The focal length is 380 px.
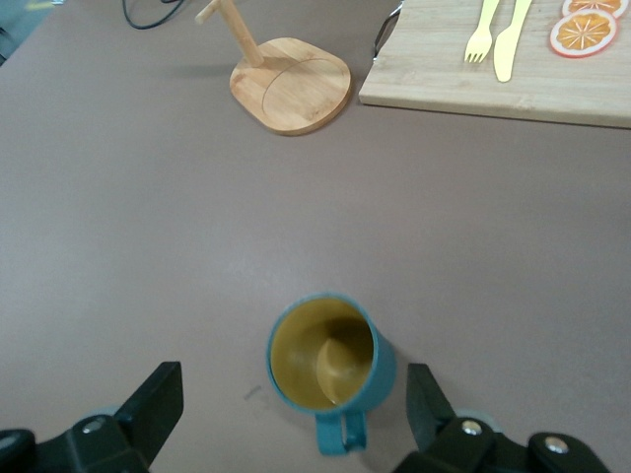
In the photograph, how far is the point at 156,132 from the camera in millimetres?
610

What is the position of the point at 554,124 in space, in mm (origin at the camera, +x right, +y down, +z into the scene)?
(238, -117, 382)

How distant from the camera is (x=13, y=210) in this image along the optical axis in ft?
2.14

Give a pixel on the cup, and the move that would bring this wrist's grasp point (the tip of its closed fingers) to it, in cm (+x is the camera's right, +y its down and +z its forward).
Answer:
[331, 367], offset (2.3, 5.5, 19.0)

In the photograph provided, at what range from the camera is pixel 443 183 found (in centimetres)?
39.6

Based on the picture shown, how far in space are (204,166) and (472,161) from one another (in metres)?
0.35

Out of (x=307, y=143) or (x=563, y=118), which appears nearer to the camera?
(x=563, y=118)

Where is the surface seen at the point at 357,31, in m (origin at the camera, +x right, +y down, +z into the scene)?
(0.056, -0.303, 0.549)

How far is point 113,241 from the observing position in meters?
0.53

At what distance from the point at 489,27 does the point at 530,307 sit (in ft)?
1.08

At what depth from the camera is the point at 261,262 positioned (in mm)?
430

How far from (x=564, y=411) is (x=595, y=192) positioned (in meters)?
0.19

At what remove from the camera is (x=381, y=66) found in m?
0.48

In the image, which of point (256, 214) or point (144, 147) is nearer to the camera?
point (256, 214)

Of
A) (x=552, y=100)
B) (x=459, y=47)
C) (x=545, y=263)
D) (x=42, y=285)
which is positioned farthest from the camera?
(x=42, y=285)

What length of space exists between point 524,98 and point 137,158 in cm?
53.6

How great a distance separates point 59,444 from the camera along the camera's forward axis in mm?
104

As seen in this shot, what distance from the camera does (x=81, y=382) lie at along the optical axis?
443 mm
